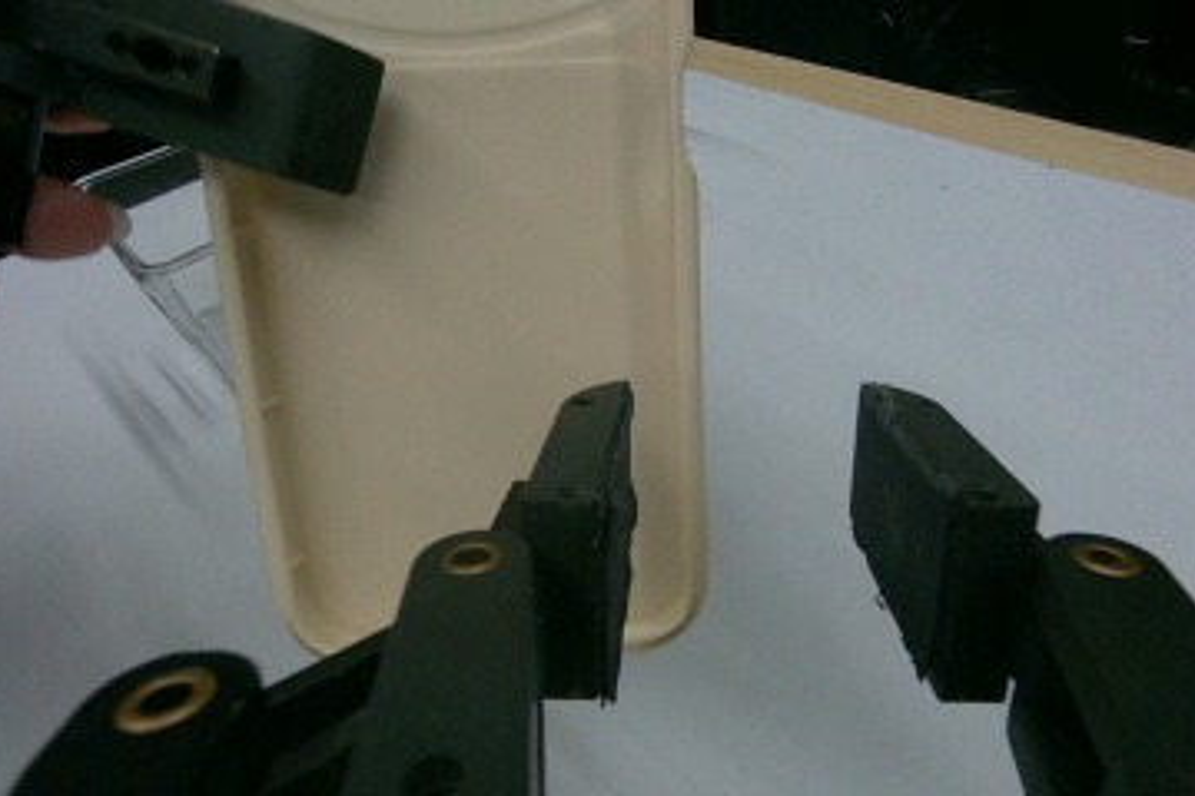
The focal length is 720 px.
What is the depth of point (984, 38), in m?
1.777
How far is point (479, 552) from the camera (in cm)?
6.6
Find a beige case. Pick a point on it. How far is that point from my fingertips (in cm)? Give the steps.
Where the fingertips would meet: at (739, 439), depth: about 11.2 cm
Beige case: at (456, 293), depth: about 13.0 cm
Forward = object depth - fingertip depth = 13.0 - 11.2 = 1.8 cm
Right of the fingertips: about -5.0 cm
Down from the fingertips: about -2.5 cm
Distance = sqrt(forward^2 + right^2 + down^2) = sqrt(1.8^2 + (-5.0)^2 + (-2.5)^2) = 5.9 cm
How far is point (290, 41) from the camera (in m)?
0.106
